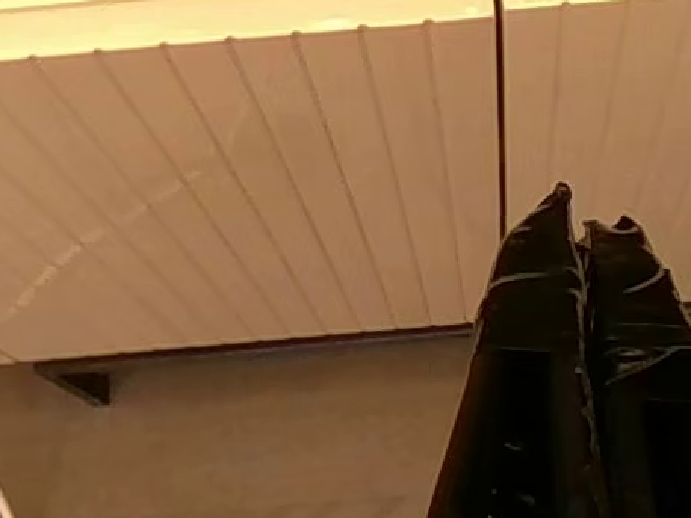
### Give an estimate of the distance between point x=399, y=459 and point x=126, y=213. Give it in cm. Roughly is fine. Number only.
42

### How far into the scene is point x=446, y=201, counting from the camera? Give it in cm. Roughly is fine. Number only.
47

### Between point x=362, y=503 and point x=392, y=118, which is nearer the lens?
point x=392, y=118

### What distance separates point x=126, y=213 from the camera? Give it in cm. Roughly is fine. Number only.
48

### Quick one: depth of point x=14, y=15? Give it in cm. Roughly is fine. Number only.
37

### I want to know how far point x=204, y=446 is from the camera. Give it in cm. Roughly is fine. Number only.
88

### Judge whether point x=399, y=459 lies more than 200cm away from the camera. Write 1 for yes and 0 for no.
0

